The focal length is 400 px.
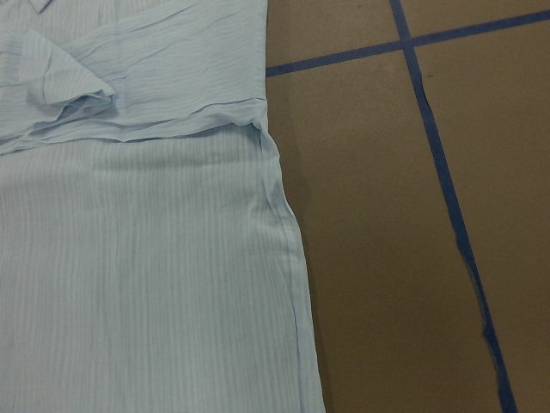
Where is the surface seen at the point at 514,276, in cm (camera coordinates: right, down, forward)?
(17.9, 5.4, 29.8)

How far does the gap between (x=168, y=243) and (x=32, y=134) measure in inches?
7.13

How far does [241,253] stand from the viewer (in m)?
0.328

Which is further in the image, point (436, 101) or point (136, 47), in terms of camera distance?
point (136, 47)

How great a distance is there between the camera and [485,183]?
32.0 centimetres

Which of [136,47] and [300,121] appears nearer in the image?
[300,121]

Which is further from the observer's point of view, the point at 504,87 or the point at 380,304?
the point at 504,87

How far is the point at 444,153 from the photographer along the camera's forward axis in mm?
332

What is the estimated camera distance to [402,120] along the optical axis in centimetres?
34.5

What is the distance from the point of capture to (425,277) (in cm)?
30.5

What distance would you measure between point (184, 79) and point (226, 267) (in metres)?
0.189

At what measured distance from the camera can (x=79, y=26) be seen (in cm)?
42.3

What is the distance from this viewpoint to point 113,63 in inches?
15.84

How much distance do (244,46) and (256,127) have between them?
0.301 feet

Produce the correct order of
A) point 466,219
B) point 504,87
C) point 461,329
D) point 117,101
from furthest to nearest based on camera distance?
point 117,101
point 504,87
point 466,219
point 461,329

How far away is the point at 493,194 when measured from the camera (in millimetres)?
317

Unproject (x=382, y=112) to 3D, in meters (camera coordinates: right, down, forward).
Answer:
(0.094, -0.082, 0.349)

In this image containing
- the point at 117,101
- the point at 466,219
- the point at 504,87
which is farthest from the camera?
the point at 117,101

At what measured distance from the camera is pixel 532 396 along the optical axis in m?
0.275

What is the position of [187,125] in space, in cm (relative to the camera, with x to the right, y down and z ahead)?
(-8.1, -7.3, 36.5)

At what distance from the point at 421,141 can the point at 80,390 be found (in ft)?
1.125

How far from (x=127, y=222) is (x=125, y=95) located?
0.130 m

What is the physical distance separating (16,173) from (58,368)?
183 mm
